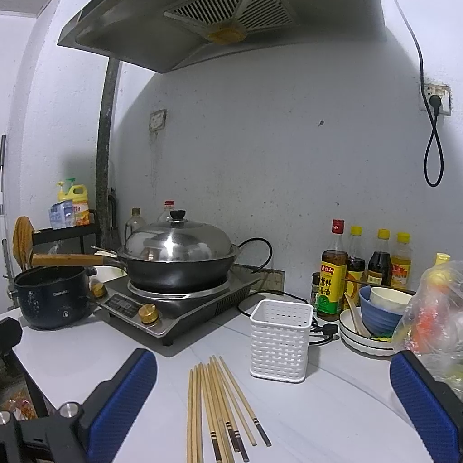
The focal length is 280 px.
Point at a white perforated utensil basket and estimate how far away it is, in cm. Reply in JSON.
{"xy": [276, 353], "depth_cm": 45.6}
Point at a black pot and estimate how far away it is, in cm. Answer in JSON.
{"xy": [52, 295], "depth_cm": 52.0}
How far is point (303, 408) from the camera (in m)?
0.40
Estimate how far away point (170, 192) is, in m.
1.02
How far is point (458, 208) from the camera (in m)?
0.61
